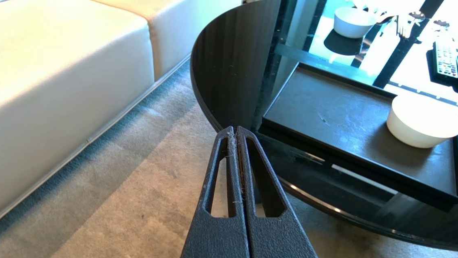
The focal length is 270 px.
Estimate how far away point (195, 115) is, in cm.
120.6
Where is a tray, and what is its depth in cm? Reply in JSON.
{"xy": [326, 114], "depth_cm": 54.6}
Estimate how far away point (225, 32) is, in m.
0.770
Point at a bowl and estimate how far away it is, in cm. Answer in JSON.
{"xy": [355, 20], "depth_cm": 83.2}
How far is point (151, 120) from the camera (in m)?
1.185
